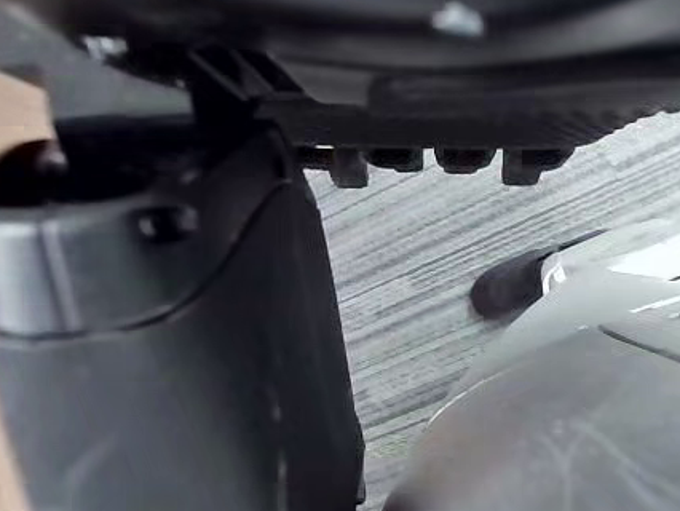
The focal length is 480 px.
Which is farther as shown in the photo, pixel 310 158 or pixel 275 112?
pixel 310 158

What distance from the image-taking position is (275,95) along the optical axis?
62 mm

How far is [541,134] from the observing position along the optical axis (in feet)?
0.252

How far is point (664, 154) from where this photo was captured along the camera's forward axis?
0.513 metres

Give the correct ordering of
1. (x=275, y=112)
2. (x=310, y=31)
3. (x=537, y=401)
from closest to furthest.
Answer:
(x=310, y=31)
(x=275, y=112)
(x=537, y=401)

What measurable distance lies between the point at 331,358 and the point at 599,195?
0.564 m

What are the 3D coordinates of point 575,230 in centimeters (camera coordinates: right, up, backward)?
(28.0, 2.9, -54.6)

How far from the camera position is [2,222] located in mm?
46

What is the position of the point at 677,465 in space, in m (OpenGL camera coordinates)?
(0.046, -0.029, -0.061)

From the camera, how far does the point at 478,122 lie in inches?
2.86

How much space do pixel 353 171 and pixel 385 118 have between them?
3.9cm

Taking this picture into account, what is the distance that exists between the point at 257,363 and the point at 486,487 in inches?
1.85

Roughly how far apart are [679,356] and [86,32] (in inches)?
4.44

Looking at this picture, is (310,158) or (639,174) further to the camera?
(639,174)

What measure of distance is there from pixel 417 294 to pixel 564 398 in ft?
1.739

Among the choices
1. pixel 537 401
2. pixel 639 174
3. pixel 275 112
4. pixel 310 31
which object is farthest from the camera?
pixel 639 174

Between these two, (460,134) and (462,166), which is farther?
(462,166)

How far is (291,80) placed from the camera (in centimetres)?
5.8

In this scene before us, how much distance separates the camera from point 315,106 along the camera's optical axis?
0.070 meters

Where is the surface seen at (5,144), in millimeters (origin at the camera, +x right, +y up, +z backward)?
(-303, 101, -475)

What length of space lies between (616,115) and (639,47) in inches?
0.78

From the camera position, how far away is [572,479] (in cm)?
6.8

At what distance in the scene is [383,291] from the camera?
0.638 m
